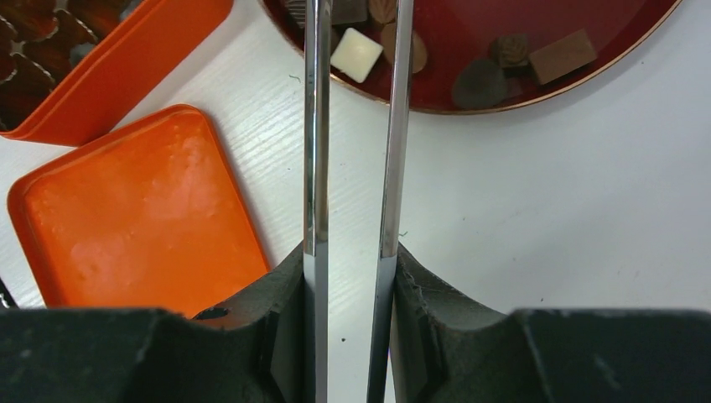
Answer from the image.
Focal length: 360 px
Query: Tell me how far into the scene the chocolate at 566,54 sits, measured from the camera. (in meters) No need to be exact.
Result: 0.23 m
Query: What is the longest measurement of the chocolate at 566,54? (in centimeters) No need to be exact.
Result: 4 cm
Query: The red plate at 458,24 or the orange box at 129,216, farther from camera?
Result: The orange box
